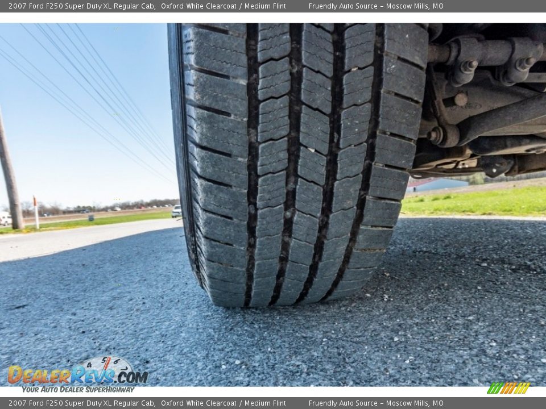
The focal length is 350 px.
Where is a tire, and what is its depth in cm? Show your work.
Position in the image: (292, 153)
Edges: (257, 305), (323, 24)
Size in the image = sqrt((323 - 257)^2 + (305 - 24)^2) = 289 px
Actual size: about 31.1 cm
Distance = focal length * actual size / size in the image = 350 * 31.1 / 289 = 37.7 cm
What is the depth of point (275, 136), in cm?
36.1
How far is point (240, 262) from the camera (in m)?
0.417
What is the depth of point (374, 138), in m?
0.384
